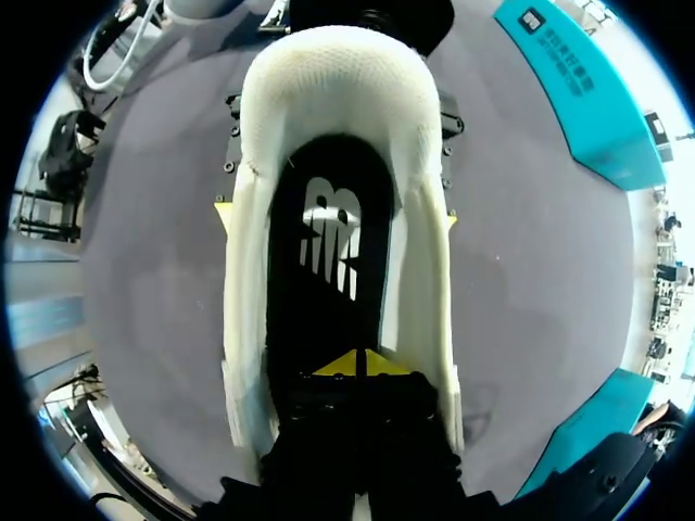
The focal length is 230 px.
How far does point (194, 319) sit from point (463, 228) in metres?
0.21

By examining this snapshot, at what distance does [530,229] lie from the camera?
0.17 meters

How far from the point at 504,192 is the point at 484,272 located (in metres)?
0.07

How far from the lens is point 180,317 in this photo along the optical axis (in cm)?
13.3

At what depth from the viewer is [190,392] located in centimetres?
13.3

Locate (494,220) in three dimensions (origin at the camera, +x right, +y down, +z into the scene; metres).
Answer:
(0.108, -0.038, 0.162)

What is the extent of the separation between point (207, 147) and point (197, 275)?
0.10 metres

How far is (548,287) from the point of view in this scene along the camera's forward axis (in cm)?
17.2

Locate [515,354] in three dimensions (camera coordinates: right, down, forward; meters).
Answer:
(0.143, 0.082, 0.168)

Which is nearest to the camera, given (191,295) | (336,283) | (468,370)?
(336,283)

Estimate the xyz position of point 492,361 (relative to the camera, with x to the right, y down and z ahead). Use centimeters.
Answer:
(11.4, 8.4, 16.5)

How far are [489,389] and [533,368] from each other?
0.211 feet

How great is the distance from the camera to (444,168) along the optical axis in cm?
11.2

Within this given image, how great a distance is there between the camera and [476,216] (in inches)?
6.27

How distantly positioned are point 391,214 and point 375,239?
15 mm

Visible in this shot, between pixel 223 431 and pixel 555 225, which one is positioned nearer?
pixel 223 431

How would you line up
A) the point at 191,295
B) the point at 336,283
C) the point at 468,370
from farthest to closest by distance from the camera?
the point at 468,370, the point at 191,295, the point at 336,283

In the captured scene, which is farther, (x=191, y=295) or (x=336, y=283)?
(x=191, y=295)

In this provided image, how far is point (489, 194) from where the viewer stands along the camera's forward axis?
161mm

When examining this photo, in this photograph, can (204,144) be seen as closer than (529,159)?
Yes

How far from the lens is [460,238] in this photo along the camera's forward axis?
0.518ft

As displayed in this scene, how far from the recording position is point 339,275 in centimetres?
11.2

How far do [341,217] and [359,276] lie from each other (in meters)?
0.03
